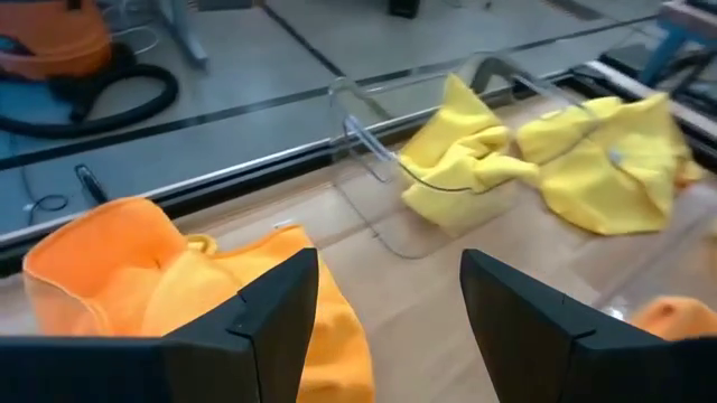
(1) How far is the yellow towel at (452, 157) displaced sideways from the gripper fingers?
Solution: 3.1 in to the right.
(2) to get to the orange towel at (126, 279), which way does the gripper go and how far on each axis
Solution: 6.8 in to the left, 3.1 in down, 4.7 in forward.
(3) How far forward, along the gripper's axis, is the yellow towel at (452, 157) from the tips of the jaws?
Solution: 10.3 in.
